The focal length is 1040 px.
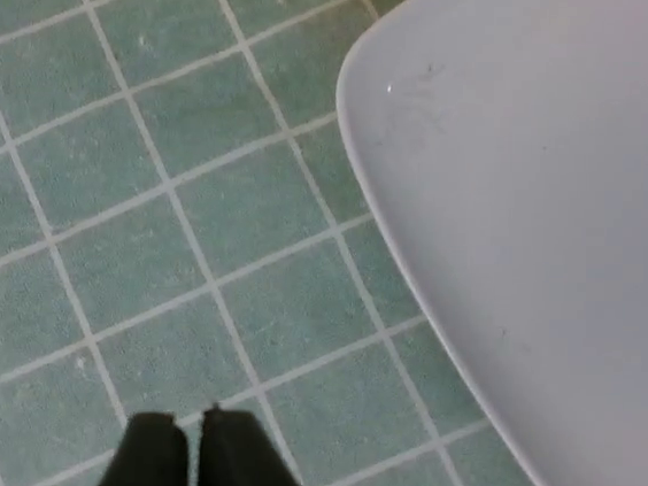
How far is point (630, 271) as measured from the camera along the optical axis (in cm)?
37.4

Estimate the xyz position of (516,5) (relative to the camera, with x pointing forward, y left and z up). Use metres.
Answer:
(0.389, -0.068, 0.086)

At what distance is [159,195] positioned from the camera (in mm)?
373

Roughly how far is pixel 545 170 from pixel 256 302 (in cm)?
11.1

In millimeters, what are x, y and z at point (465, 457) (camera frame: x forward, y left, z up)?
(360, -47, -72)

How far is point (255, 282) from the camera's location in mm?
369

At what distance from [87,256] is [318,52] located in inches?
4.53

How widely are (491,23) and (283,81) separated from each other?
0.251 feet

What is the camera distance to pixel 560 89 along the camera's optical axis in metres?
0.386

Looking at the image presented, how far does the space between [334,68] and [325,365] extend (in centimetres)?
11.1

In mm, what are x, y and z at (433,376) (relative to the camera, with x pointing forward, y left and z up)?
(365, -37, -46)

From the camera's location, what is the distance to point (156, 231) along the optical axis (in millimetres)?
370

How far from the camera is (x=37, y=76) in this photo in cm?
38.0

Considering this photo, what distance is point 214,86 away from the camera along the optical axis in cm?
38.5

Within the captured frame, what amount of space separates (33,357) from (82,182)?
0.067m

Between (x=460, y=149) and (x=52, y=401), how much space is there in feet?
0.556

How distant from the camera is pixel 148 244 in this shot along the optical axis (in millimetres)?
369

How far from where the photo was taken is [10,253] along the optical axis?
0.368 m
